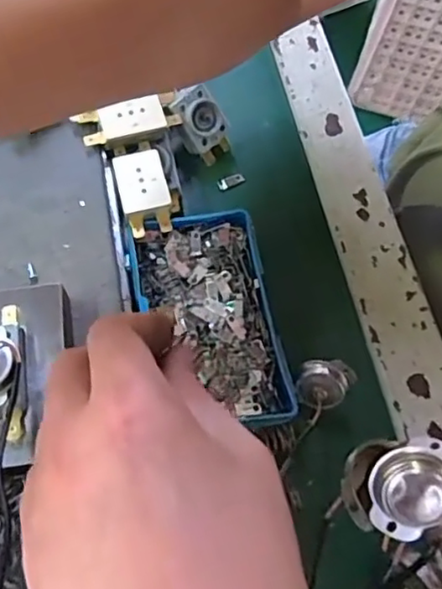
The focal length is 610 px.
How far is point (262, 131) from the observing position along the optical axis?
1.280 feet

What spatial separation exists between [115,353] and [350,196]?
22.6 centimetres

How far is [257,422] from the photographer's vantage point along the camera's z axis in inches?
12.72

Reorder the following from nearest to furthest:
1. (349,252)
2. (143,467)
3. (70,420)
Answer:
(143,467) → (70,420) → (349,252)

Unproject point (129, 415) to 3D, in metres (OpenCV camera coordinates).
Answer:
(-0.027, 0.033, 0.178)

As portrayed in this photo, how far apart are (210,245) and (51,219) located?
0.298 ft

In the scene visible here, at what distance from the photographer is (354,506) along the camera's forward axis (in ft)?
0.703

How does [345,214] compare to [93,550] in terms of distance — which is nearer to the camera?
[93,550]

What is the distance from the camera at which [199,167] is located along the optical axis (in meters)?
0.378

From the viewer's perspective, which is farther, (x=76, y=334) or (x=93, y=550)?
(x=76, y=334)

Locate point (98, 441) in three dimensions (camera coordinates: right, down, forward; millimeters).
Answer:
(-35, 40, 177)

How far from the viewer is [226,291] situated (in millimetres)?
343

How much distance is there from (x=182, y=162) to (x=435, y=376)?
0.186 metres

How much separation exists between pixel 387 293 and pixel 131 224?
150mm

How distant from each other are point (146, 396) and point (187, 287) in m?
0.163

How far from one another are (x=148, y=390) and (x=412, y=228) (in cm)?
25.4

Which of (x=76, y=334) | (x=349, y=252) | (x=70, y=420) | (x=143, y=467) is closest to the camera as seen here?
(x=143, y=467)

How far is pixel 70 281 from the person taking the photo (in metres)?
0.320

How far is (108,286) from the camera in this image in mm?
322

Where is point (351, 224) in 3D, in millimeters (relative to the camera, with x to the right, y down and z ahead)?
(76, -44, 371)

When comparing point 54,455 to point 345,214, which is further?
point 345,214

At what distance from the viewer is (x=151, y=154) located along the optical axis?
13.35 inches

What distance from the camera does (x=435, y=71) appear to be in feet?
3.494
